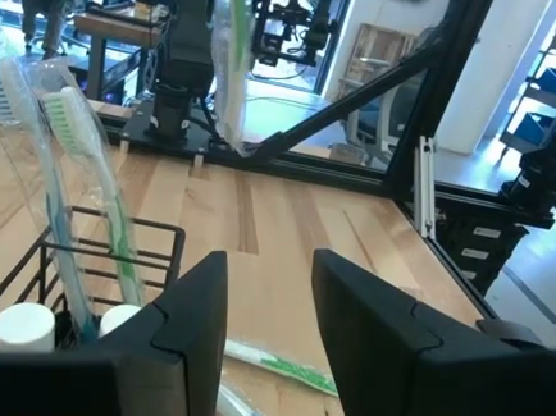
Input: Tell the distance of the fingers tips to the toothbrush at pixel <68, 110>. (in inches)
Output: 4.5
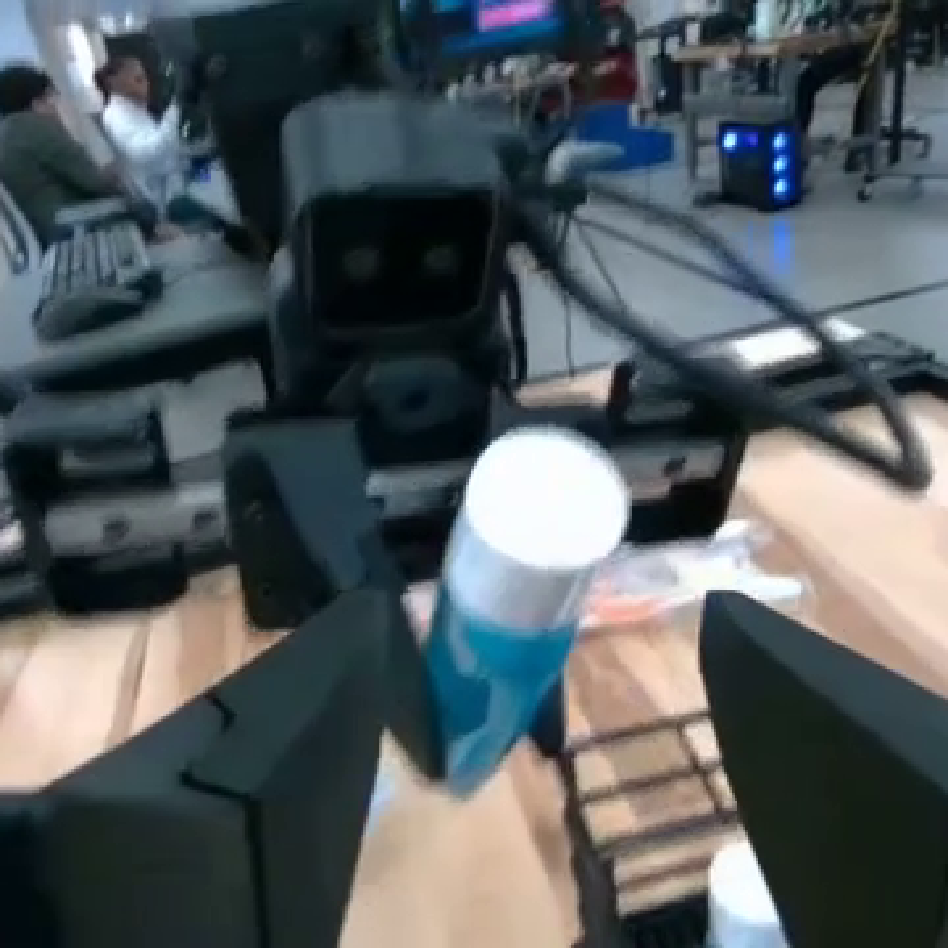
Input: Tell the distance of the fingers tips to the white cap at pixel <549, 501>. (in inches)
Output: 0.7
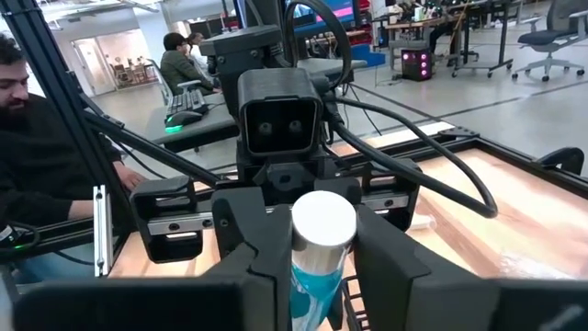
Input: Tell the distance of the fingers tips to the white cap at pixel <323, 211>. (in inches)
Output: 0.3
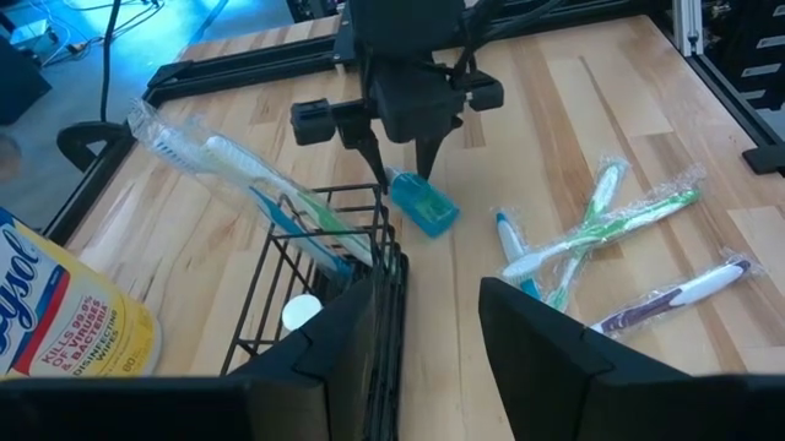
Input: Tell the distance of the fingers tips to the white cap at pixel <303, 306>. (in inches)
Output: 4.8
